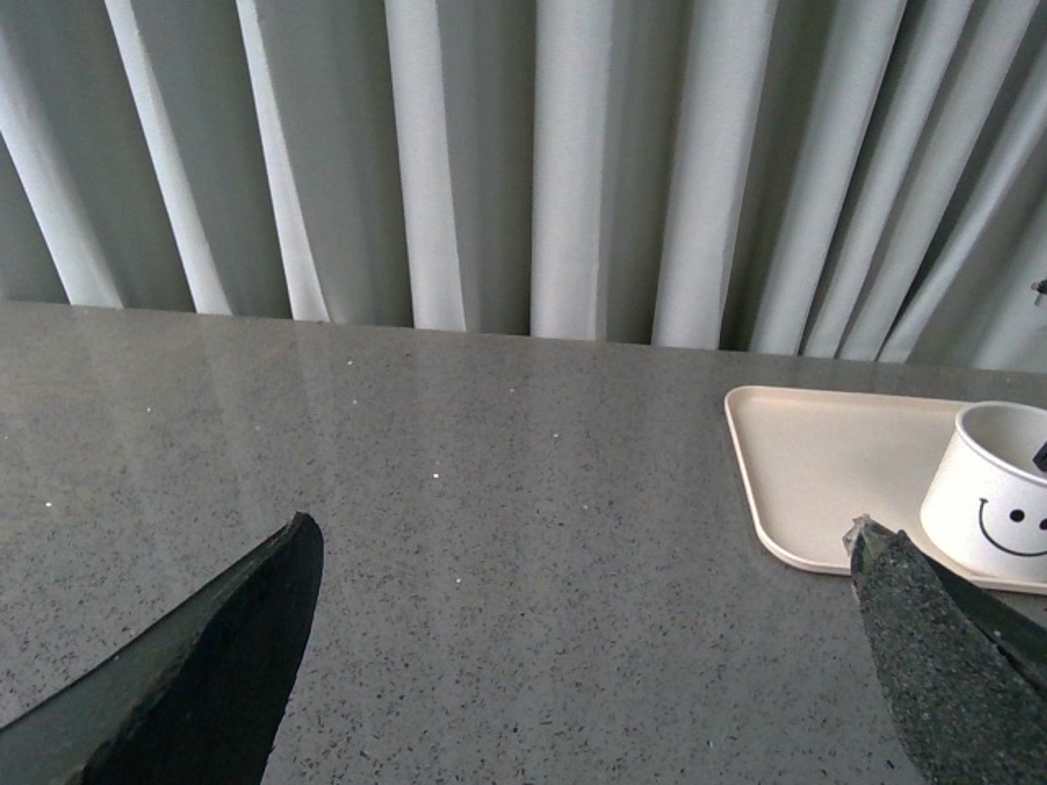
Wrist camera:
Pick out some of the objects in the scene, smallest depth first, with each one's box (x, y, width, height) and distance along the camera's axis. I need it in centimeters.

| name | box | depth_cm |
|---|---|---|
| white smiley mug | [921, 401, 126, 181] | 39.5 |
| beige tray | [725, 386, 322, 208] | 51.8 |
| gray curtain | [0, 0, 1047, 371] | 56.6 |

